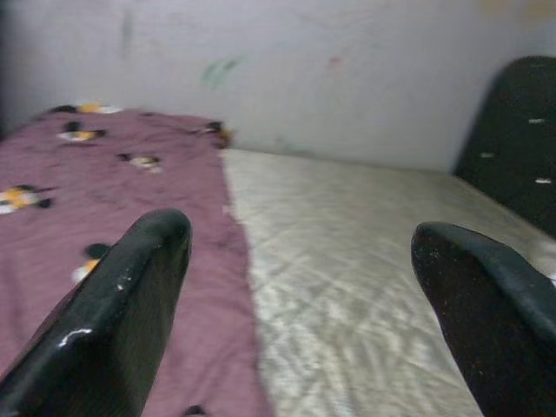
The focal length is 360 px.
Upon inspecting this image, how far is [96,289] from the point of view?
6.2 centimetres

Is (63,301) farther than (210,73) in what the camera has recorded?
No

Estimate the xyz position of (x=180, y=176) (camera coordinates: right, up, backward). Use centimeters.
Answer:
(-27.9, 8.6, -96.9)

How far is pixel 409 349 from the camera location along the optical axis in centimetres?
61.2

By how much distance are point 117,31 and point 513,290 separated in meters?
1.302

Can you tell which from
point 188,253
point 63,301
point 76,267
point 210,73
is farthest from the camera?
point 210,73

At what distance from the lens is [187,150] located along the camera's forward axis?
112.9 centimetres

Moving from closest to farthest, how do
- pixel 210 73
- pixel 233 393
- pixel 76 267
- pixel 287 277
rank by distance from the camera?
pixel 233 393 → pixel 76 267 → pixel 287 277 → pixel 210 73

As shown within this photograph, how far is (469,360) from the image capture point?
77 millimetres

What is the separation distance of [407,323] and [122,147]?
87.8 centimetres

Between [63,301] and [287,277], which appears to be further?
[287,277]

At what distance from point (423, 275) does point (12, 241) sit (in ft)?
2.422

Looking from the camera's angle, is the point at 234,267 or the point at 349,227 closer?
the point at 234,267

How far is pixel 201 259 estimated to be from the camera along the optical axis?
0.678 m

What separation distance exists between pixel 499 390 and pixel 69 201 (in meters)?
0.855

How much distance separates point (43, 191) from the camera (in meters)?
0.772

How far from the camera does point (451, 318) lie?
3.29 inches

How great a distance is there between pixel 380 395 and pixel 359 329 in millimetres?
128

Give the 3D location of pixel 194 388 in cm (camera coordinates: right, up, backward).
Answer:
(-11.0, -22.7, -44.0)

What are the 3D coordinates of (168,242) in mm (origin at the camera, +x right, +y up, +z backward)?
(-26, -8, -81)

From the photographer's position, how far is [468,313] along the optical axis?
7.6cm

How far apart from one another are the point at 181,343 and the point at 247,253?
279 millimetres

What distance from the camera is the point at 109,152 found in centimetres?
97.6
